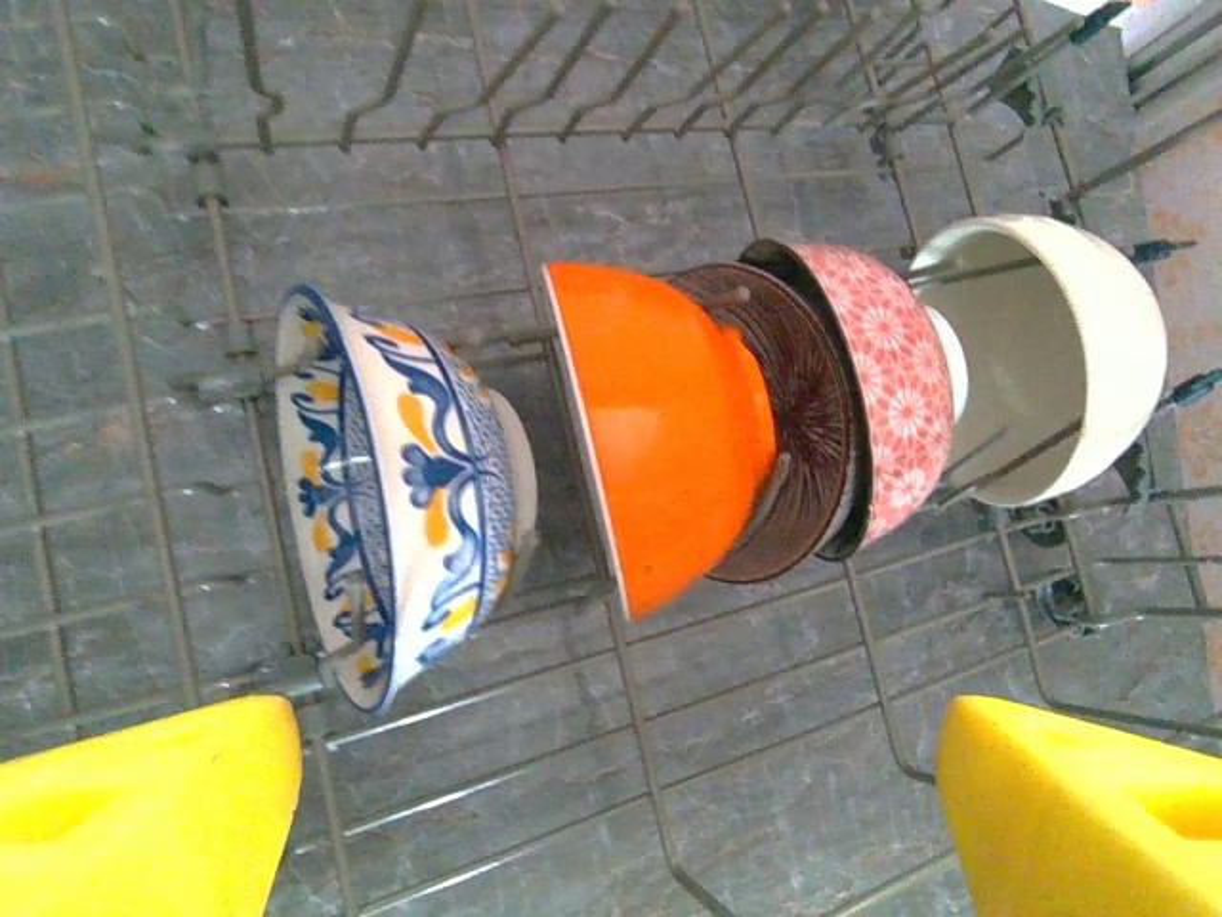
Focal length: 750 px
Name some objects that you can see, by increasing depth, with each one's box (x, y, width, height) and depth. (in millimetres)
1. blue floral patterned bowl: [277, 287, 242, 426]; 169 mm
2. orange bowl: [544, 264, 233, 355]; 201 mm
3. red floral patterned bowl: [741, 241, 214, 315]; 218 mm
4. dark brown bowl: [670, 264, 191, 319]; 228 mm
5. white bowl: [913, 216, 254, 290]; 283 mm
6. metal dish rack: [0, 0, 1222, 915]; 290 mm

